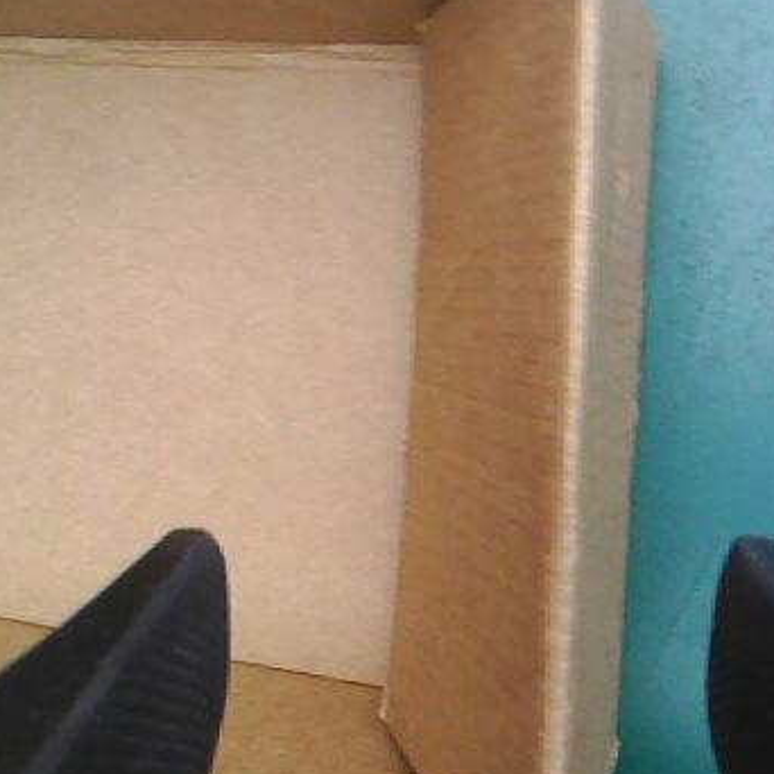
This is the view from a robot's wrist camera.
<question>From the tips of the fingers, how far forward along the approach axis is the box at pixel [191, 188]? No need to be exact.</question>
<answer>Approx. 22 centimetres.</answer>
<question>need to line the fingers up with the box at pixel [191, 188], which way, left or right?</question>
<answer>Left.</answer>
